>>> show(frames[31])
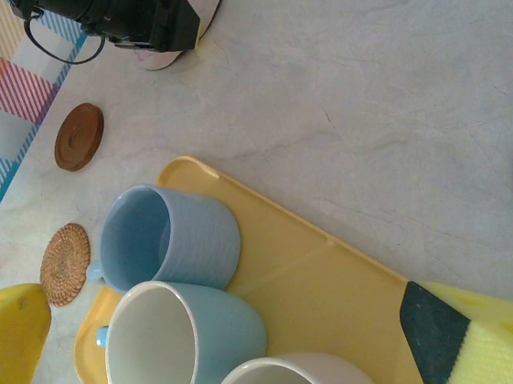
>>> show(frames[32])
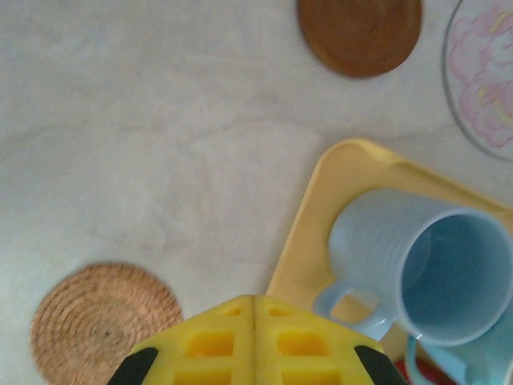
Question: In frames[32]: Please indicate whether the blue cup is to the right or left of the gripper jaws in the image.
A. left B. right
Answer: B.

